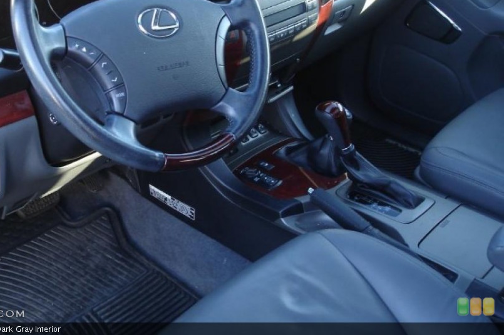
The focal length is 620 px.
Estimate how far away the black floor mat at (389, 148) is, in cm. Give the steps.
Edge pixels: (351, 130), (418, 163)
Real size ≈ 32.5 cm
Size in the image = √((418 - 351)² + (163 - 130)²) = 75 px
Depth = focal length × real size / size in the image = 620 × 32.5 / 75 = 268.7 cm
